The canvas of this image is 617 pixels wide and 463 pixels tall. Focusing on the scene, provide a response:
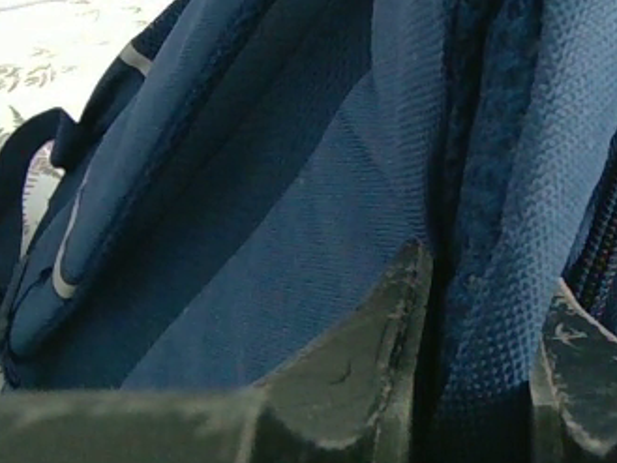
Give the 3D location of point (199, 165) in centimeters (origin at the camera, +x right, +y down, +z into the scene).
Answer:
(-2.6, -1.7, 20.9)

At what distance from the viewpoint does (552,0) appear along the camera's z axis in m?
0.090

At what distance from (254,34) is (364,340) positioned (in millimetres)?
98

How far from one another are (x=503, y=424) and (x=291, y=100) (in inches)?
4.35

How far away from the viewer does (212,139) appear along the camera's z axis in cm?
20.1

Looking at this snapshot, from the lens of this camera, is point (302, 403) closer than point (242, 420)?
No

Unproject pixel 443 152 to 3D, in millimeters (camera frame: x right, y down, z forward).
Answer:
(18, -10, 103)

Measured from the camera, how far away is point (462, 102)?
0.329ft

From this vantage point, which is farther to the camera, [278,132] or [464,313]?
[278,132]

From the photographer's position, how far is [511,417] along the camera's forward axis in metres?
0.090

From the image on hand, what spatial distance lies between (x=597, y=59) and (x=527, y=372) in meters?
0.038

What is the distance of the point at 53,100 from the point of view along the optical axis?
56.8 centimetres

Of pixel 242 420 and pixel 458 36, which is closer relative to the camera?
pixel 242 420

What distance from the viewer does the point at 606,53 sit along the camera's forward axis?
92mm

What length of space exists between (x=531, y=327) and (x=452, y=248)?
14mm

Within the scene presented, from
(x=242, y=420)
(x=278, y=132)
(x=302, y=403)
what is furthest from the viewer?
(x=278, y=132)

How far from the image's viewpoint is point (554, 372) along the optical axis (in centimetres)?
8.3

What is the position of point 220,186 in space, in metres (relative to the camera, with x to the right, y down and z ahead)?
(-0.020, -0.011, 0.208)

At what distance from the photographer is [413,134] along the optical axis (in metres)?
0.104

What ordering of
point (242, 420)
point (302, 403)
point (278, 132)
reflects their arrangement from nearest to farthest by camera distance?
1. point (242, 420)
2. point (302, 403)
3. point (278, 132)

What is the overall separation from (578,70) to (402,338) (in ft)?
0.125

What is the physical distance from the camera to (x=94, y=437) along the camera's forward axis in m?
0.037

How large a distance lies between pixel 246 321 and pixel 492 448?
9.6 cm
